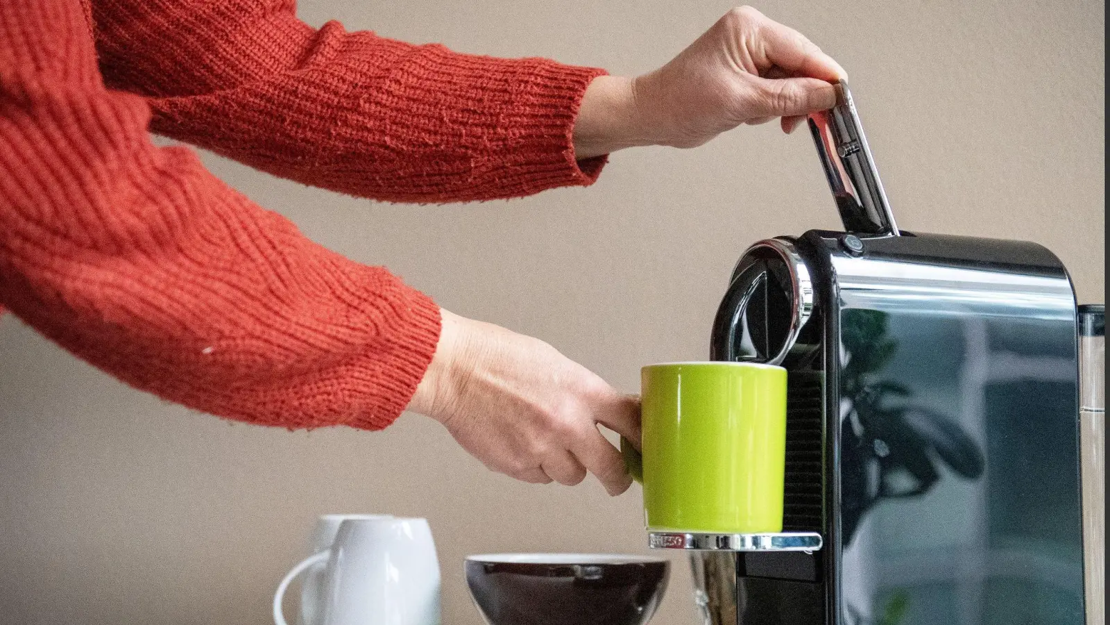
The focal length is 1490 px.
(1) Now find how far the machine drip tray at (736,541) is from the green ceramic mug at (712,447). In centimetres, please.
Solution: 5.5 cm
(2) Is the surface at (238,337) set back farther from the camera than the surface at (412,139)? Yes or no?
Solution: no
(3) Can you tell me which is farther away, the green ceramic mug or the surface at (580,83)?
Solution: the surface at (580,83)
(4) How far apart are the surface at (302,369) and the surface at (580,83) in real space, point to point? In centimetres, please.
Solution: 32.6 cm
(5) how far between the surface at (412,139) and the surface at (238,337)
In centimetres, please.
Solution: 29.6 cm
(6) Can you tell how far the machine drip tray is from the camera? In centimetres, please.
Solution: 85.1 cm
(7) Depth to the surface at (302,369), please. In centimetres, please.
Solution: 86.0 cm
